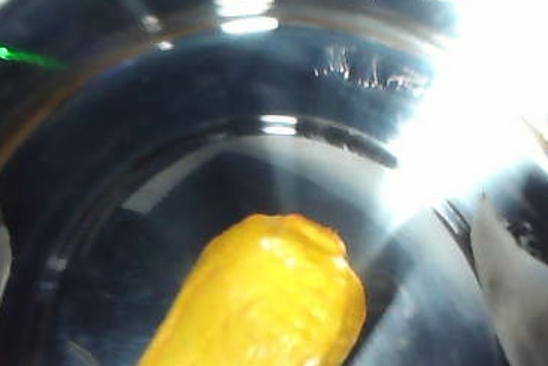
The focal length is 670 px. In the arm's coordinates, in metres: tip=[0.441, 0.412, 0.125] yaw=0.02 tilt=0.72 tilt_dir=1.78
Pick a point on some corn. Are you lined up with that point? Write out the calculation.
Corn: at (250, 333)
Spot straight below the gripper: (253, 236)
Error right in the picture ≈ -0.001 m
Error up in the picture ≈ -0.019 m
Picture right, in the arm's axes = (cos(yaw), sin(yaw)) = (cos(0.02), sin(0.02)) = (1.000, 0.020)
Picture up, in the arm's axes = (-sin(yaw), cos(yaw)) = (-0.020, 1.000)
Move = error right × picture right + error up × picture up = -0.001 × (1.000, 0.020) + (-0.019) × (-0.020, 1.000) = (-0.001, -0.019) m
Goal = tip + move = (0.441, 0.412) + (-0.001, -0.019) = (0.440, 0.393) m
Length of the move = √((-0.001)² + (-0.019)²) = 0.019 m
Lined up (within 0.02 m)? 0.019 < 0.02, so yes
